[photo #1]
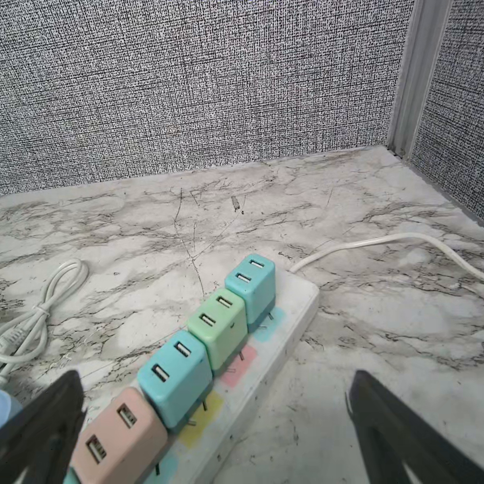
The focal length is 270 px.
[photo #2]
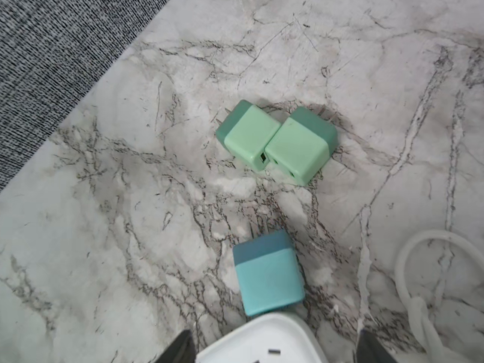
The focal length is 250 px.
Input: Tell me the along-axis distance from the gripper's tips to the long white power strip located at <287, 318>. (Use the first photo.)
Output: Roughly 11.6cm
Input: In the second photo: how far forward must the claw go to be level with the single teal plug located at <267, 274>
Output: Roughly 6.9cm
